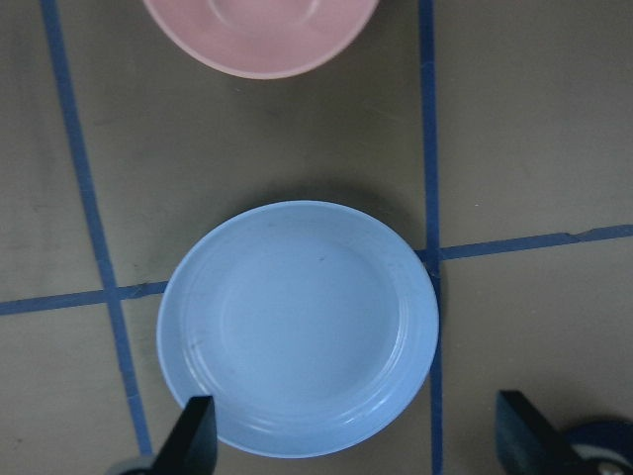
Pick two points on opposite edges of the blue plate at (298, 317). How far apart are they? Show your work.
Physical size ≈ 19.9 cm
Edges: (199, 241), (397, 415)
Size in the image = √((397 − 199)² + (415 − 241)²) = 264 px
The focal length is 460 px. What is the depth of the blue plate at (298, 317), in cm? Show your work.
Depth = focal length × physical size / size in the image = 460 × 19.9 / 264 = 34.7 cm
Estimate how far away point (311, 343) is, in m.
0.35
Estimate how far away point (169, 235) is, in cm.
32.3
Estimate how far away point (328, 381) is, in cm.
35.8
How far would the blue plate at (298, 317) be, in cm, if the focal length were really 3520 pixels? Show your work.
Depth = focal length × physical size / size in the image = 3520 × 19.9 / 264 = 265.3 cm
